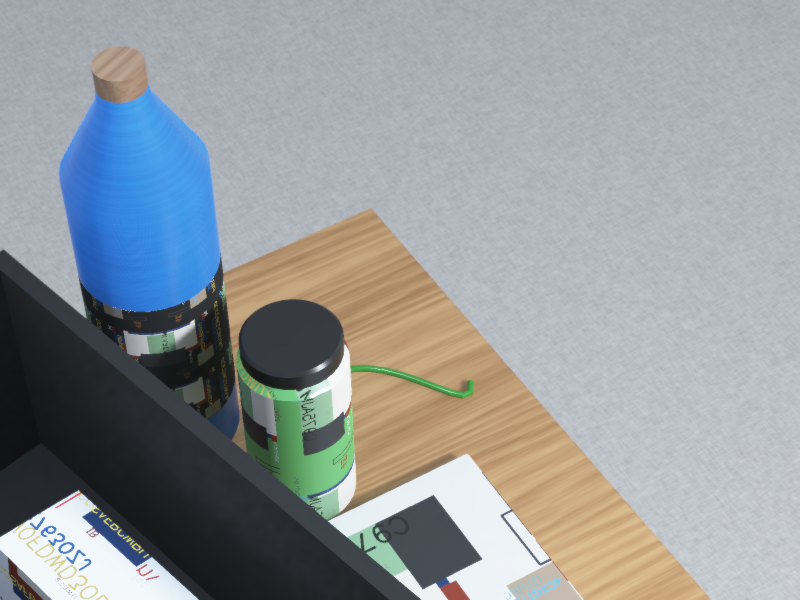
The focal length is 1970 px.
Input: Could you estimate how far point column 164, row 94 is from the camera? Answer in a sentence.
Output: The camera is separated from point column 164, row 94 by 2.95 m.
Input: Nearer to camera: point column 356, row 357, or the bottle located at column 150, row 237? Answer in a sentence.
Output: Of point column 356, row 357 and the bottle located at column 150, row 237, nearest the camera position is the bottle located at column 150, row 237.
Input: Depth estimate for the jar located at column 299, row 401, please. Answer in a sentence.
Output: Seen from the camera, the jar located at column 299, row 401 lies at a depth of 1.16 m.
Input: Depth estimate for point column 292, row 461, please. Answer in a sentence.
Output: The picture puts point column 292, row 461 at a depth of 1.20 m.
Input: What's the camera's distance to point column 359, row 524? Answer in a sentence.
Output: Point column 359, row 524 appears at a camera distance of 1.25 m.
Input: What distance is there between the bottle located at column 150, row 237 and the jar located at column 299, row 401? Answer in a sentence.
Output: The Euclidean distance from the bottle located at column 150, row 237 to the jar located at column 299, row 401 measures 0.13 m.
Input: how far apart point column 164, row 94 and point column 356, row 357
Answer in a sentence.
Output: The straight-line distance between point column 164, row 94 and point column 356, row 357 is 1.66 m.
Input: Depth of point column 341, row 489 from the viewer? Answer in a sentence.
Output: The range from the camera to point column 341, row 489 is 1.24 m.
